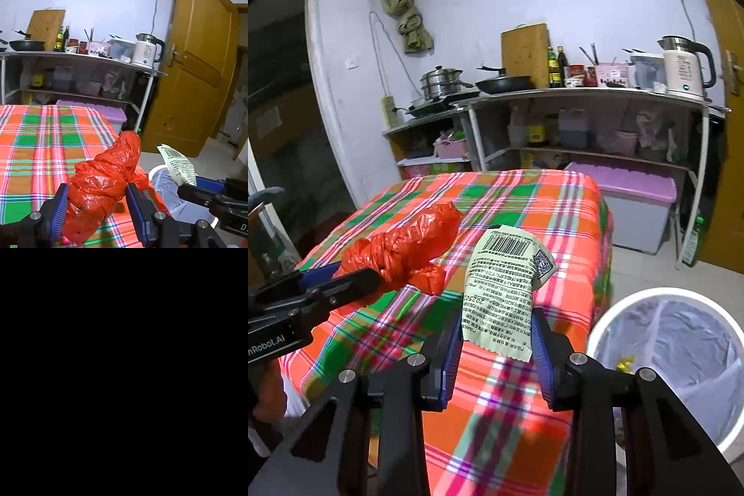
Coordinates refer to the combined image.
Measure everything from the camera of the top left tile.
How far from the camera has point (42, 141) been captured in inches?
11.98

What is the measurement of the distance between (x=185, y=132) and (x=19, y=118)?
4.540 ft

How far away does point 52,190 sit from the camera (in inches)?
7.85

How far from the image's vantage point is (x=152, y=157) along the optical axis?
1.350m

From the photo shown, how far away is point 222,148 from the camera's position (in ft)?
7.565

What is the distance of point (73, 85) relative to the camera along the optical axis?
118.4 cm

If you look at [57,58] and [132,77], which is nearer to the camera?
[57,58]

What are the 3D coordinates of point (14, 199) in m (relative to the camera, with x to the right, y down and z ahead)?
(-0.159, 0.107, 0.154)

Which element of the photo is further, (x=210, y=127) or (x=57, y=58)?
(x=210, y=127)

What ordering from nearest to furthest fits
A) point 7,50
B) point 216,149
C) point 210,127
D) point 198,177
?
point 198,177 < point 7,50 < point 210,127 < point 216,149

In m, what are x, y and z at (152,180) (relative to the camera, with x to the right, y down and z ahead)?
(0.091, 0.164, 0.417)

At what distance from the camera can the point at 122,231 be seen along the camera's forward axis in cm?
17.0

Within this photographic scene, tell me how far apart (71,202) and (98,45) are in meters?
1.100

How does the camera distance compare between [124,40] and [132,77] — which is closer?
[124,40]

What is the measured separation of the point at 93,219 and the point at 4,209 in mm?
158

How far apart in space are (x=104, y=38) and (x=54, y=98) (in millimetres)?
656

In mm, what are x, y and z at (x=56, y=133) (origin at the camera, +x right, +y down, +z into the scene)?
(-170, 21, 349)

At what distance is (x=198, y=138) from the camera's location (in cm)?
148.4

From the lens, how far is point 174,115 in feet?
4.210

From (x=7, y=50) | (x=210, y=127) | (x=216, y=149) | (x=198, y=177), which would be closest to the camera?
(x=198, y=177)

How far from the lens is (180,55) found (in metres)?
1.054

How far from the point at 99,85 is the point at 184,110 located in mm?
778

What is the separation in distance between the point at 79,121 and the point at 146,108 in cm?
90.7
